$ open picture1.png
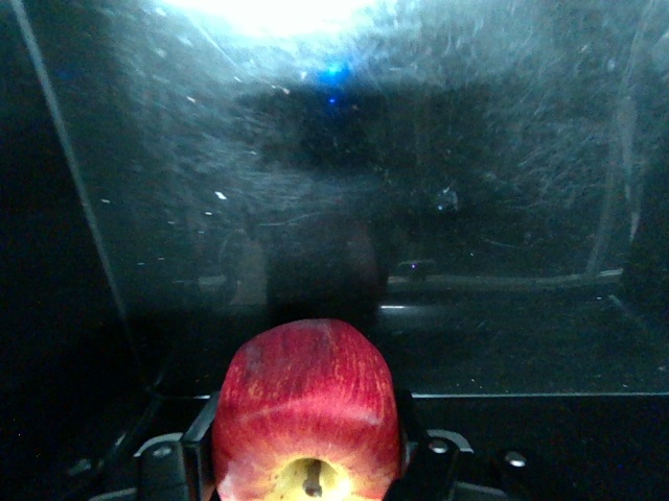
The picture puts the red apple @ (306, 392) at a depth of 12.6 centimetres.
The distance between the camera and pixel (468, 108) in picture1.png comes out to 14.9 centimetres.
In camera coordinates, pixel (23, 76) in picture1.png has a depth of 13.9 centimetres.
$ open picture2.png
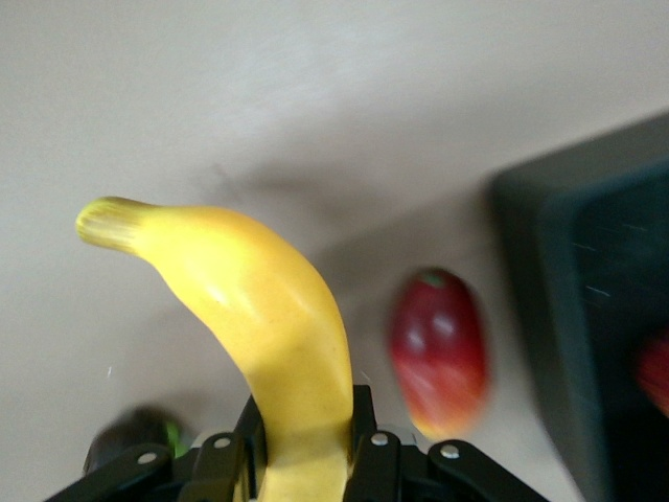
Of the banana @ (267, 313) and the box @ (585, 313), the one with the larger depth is the box.
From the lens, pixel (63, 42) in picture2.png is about 22.6 centimetres away.
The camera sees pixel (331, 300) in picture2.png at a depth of 15.0 centimetres.
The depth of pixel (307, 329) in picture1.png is 15.1 centimetres.
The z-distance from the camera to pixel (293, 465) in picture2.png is 14.6 centimetres.
